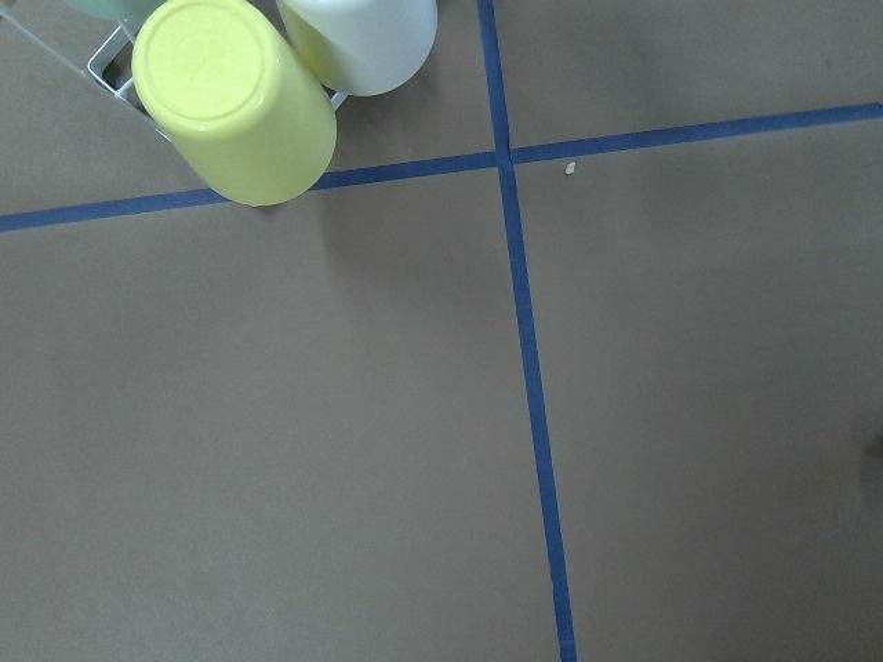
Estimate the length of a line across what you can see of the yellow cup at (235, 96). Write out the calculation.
True size ~ 5.9 cm
Endpoints: (174, 145), (292, 51)
Apparent size = sqrt((292 - 174)**2 + (145 - 51)**2) = 151 px
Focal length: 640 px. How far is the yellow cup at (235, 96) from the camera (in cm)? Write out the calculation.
Distance from the camera = focal length * true size / apparent size = 640 * 5.9 / 151 = 25.0 cm
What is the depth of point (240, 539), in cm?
39.2
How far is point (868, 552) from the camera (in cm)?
39.0
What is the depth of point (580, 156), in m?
0.39
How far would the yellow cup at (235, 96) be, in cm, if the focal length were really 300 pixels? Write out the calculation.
Distance from the camera = focal length * true size / apparent size = 300 * 5.9 / 151 = 11.7 cm
